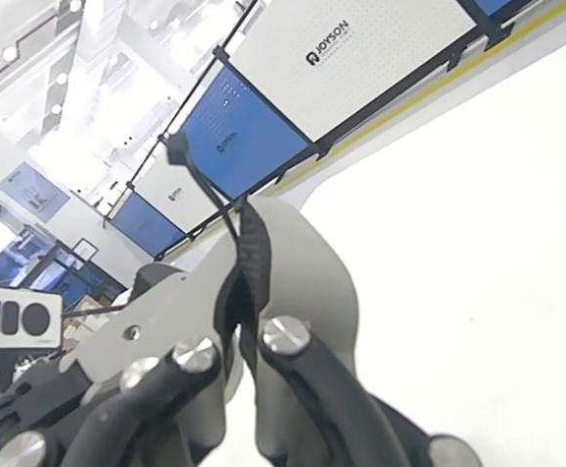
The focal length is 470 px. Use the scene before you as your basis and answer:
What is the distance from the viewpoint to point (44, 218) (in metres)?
4.444

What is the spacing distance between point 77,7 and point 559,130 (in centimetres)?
893.0

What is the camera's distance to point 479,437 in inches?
9.02

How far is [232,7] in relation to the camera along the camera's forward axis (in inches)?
316.82

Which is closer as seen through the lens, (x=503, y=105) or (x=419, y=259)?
(x=419, y=259)

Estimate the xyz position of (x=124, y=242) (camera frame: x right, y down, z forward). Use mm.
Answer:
(-1677, 85, 4643)

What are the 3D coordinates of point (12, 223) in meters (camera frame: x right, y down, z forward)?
(-2.831, -0.112, 4.434)

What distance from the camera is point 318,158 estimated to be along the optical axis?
3034 mm

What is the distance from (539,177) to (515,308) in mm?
112

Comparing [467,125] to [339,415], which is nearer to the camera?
[339,415]

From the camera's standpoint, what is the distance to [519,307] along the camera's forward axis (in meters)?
0.267

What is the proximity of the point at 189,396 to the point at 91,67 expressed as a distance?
864.3cm

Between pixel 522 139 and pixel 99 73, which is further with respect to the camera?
pixel 99 73

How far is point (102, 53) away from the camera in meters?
7.572

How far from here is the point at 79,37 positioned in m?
7.526

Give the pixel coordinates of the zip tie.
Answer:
(207, 185)

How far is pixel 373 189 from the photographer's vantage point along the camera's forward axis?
0.530 metres

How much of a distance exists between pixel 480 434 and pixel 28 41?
29.012 feet
